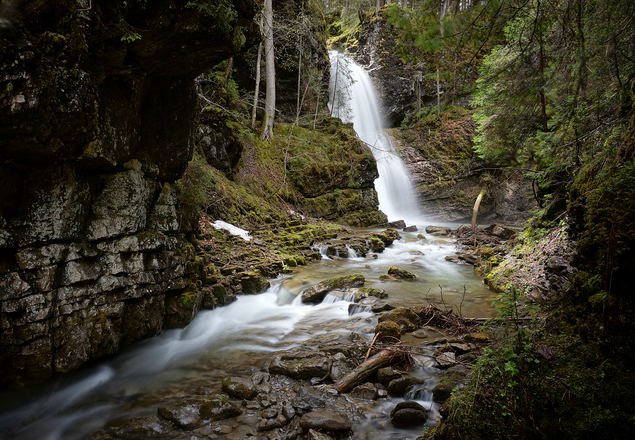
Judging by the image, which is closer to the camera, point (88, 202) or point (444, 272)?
point (88, 202)

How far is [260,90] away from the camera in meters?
18.9

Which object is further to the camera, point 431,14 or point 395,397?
point 395,397

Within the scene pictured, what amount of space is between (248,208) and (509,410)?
33.5ft

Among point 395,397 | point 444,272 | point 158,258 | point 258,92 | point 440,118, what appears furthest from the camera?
point 440,118

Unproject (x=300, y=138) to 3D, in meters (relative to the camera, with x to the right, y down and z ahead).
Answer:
(-0.96, -4.71, 17.23)

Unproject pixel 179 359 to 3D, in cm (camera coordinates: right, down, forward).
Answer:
(-234, 237, 507)

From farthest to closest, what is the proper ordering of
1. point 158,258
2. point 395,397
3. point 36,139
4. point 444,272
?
1. point 444,272
2. point 158,258
3. point 395,397
4. point 36,139

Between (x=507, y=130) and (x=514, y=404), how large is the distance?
6.69 metres

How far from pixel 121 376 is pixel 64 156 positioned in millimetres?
3288

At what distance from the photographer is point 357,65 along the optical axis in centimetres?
2717

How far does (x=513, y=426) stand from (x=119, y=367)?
526cm

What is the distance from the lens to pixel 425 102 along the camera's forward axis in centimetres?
2653

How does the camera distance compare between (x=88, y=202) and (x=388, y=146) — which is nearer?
(x=88, y=202)

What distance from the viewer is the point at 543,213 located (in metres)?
7.34

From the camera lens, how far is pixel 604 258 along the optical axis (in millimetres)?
2600

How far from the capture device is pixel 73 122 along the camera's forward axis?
327cm

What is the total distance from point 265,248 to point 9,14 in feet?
24.5

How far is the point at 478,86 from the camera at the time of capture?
3689 millimetres

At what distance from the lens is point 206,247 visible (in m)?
7.49

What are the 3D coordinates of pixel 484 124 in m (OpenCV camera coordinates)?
(7.68, -4.42, 13.78)

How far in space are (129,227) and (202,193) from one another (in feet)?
6.76

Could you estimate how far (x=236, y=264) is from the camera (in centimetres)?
784
